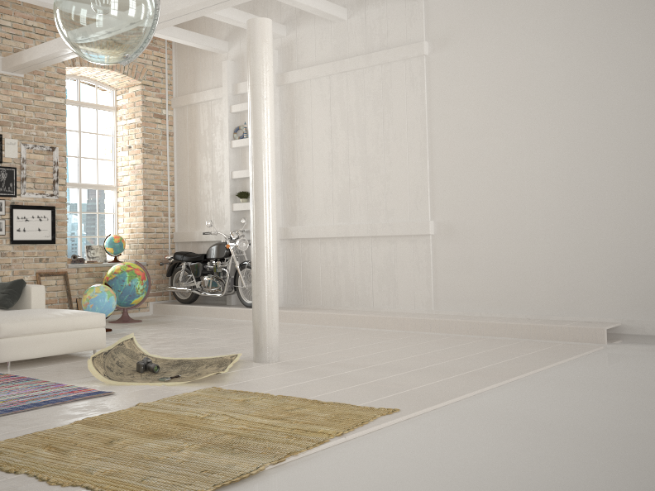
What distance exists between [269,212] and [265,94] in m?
1.06

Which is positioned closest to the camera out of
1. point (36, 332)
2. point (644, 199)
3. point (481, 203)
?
point (36, 332)

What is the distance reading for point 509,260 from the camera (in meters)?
8.79

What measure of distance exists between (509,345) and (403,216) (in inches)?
97.4

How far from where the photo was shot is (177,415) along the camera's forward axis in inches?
176

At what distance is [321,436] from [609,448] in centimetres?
143

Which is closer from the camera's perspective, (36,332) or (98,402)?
(98,402)

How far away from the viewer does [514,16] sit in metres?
8.71

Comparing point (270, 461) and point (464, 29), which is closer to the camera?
point (270, 461)

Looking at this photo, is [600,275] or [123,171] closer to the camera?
[600,275]

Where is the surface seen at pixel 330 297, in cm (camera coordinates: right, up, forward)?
(3, -71, 1023)

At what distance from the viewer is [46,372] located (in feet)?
19.9

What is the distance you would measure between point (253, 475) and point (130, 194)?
8912mm

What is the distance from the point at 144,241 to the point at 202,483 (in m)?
8.67

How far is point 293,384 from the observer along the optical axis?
5.52m

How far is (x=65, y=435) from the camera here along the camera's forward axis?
3.96m

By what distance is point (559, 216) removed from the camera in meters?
8.46

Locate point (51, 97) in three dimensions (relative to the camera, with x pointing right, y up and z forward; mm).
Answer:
(-3924, 2105, 10076)

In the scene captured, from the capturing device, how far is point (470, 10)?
9.02 meters

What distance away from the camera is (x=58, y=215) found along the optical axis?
33.3 feet

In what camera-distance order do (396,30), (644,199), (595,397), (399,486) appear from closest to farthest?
(399,486)
(595,397)
(644,199)
(396,30)

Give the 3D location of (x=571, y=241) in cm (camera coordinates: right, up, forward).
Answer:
(263, 5, 840)

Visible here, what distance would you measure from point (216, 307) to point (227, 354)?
3666 mm
